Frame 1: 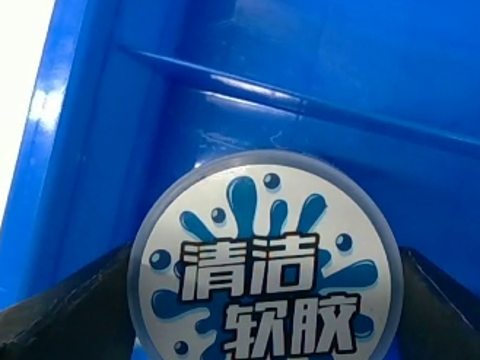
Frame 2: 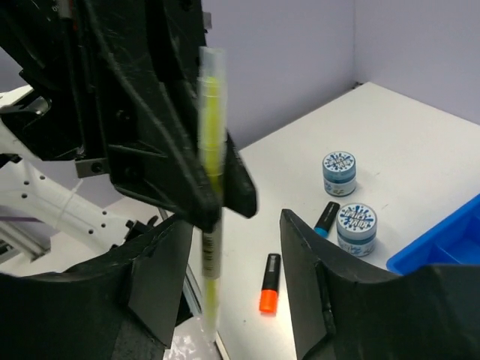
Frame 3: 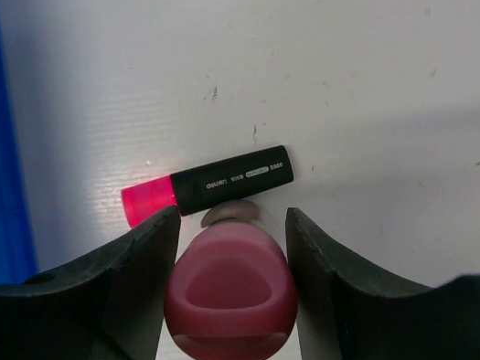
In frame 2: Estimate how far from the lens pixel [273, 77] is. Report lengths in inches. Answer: around 31.1in
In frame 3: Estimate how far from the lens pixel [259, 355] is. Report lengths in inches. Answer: around 4.2in
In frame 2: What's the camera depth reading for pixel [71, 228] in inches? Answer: around 17.1in
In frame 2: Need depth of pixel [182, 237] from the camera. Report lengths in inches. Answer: around 4.8in
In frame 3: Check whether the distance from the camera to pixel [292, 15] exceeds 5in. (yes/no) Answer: yes
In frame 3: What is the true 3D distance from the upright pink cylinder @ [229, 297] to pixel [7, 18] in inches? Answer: around 9.6in
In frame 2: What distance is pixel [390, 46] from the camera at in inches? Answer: around 29.8in
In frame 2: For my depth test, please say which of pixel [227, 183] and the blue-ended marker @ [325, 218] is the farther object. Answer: the blue-ended marker @ [325, 218]
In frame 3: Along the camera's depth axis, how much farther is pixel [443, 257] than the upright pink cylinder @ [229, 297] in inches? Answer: around 5.0in
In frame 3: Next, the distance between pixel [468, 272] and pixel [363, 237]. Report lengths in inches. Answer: around 2.8in
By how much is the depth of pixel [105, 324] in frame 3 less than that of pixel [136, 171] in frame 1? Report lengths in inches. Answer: 5.5in
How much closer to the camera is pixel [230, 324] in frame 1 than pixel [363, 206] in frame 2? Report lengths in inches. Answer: 14.3in
